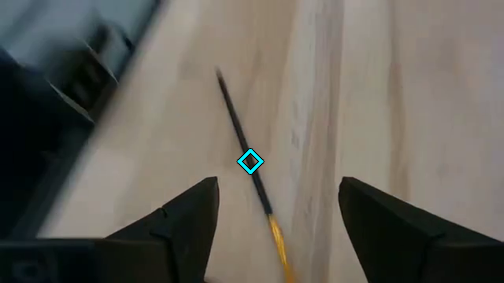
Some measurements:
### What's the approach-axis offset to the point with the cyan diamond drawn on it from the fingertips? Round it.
The fingertips would draw even with the point with the cyan diamond drawn on it after a forward move of 0.06 m.

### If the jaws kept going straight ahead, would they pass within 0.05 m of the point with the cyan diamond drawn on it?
Yes

